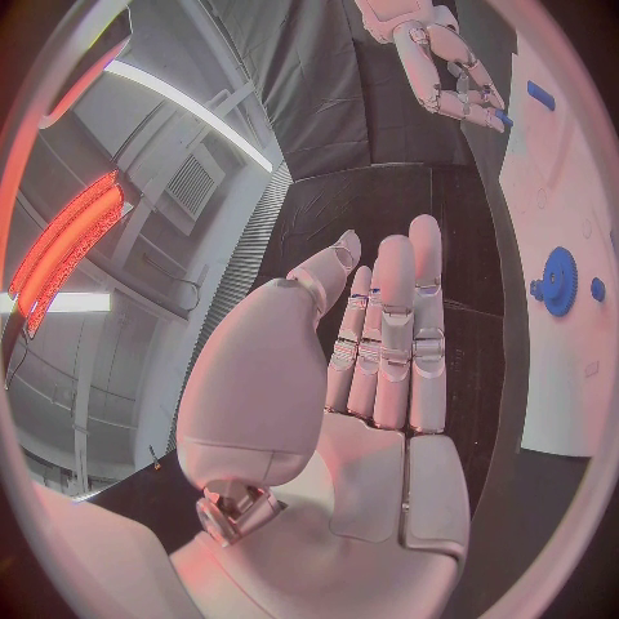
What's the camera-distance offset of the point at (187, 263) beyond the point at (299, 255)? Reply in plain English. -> Measured from the camera, the point at (187, 263) sits behind the point at (299, 255) by 0.65 m.
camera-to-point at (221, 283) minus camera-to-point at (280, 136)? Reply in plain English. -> Taking the point at (280, 136) as the reference, the point at (221, 283) is farther away by 0.40 m.
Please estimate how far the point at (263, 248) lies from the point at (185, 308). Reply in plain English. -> The direct distance between the point at (263, 248) and the point at (185, 308) works out to 1.09 m.
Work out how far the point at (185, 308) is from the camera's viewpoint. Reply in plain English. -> From where the picture was taken, the point at (185, 308) is about 1.57 m away.
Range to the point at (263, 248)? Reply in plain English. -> From the lens, the point at (263, 248) is about 1.27 m away.
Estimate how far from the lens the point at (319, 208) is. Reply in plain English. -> The estimated depth of the point at (319, 208) from the camera is 1.09 m.
